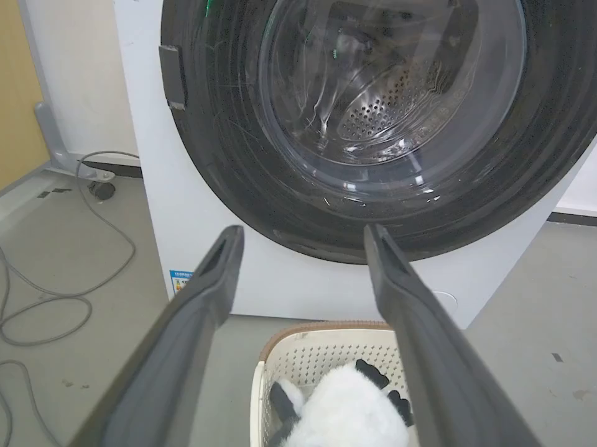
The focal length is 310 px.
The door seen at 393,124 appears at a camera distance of 0.420 meters.
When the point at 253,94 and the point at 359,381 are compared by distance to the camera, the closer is the point at 253,94.
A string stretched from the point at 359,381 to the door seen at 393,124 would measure 0.370 meters.
